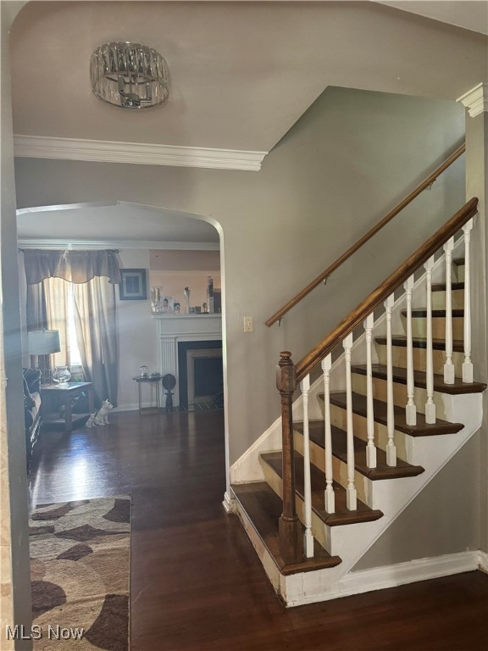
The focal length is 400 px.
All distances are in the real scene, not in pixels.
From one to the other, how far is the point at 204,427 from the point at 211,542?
2577 millimetres

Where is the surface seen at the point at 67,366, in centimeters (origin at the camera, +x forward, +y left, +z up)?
(586, 256, -60)

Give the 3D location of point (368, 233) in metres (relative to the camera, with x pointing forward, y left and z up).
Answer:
(2.99, -0.92, 0.68)

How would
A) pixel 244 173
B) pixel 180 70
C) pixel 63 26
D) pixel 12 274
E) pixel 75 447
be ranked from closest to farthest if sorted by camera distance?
1. pixel 12 274
2. pixel 63 26
3. pixel 180 70
4. pixel 244 173
5. pixel 75 447

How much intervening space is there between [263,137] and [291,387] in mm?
1587

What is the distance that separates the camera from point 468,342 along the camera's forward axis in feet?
6.81

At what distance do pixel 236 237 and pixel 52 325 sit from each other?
4074mm

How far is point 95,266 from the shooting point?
5.83 metres

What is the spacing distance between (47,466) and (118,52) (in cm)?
358

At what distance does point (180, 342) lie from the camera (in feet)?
20.2

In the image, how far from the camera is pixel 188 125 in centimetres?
230

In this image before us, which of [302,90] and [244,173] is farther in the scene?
[244,173]

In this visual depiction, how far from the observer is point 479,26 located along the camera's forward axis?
4.80ft

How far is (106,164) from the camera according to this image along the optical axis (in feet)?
8.46

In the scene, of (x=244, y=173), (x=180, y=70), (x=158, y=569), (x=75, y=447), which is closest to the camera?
(x=180, y=70)

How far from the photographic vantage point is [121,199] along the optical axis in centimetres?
262

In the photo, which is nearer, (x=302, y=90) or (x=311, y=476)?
(x=302, y=90)

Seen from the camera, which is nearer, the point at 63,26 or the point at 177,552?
the point at 63,26

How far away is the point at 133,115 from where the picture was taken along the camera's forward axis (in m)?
2.15

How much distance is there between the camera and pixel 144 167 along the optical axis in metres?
2.64

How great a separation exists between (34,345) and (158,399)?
1.89m

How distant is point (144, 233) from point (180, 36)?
4.10 meters

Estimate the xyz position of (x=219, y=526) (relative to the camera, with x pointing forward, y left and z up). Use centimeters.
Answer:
(259, 15, -129)
